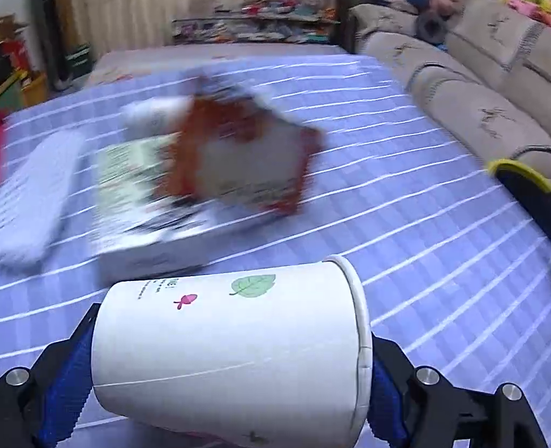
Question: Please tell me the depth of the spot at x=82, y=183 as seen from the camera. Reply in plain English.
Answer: Approximately 245mm.

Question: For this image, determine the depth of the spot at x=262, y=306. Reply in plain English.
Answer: 95mm, roughly.

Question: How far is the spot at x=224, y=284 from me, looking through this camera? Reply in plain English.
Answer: 104mm or so.

